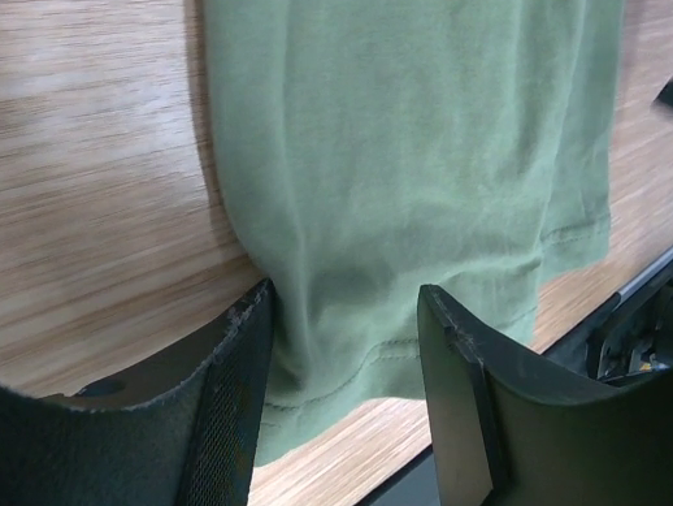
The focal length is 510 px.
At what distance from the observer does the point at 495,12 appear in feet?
0.560

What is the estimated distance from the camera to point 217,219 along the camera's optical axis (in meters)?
0.136

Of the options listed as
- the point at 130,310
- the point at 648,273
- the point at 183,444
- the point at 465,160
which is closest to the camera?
the point at 183,444

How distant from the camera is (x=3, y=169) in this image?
10.3cm

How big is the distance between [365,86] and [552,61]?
9.5 centimetres

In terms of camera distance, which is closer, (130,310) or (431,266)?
(130,310)

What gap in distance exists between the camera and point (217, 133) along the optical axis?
12.7 centimetres

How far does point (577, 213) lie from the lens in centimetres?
25.3

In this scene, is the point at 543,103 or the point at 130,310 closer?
the point at 130,310

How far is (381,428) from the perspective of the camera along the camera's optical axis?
0.693 feet

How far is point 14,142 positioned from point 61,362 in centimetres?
5.1

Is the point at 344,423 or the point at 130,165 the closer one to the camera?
the point at 130,165

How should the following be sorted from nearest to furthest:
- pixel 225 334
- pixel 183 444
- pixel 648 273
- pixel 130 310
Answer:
pixel 183 444, pixel 225 334, pixel 130 310, pixel 648 273

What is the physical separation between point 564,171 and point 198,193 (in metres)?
0.180

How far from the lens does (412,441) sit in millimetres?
229

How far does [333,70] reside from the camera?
14.1 centimetres

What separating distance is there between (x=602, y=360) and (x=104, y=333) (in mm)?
314

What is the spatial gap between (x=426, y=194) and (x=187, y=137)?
0.284ft

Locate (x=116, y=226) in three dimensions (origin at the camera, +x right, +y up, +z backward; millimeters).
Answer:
(-51, 6, -120)

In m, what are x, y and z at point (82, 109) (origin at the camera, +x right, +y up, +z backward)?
(-0.054, 0.030, -0.108)

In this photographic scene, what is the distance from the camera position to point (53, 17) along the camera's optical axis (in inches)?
3.94

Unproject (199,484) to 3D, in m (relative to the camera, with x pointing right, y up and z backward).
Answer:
(-0.021, -0.035, -0.079)

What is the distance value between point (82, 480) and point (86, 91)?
3.31 inches
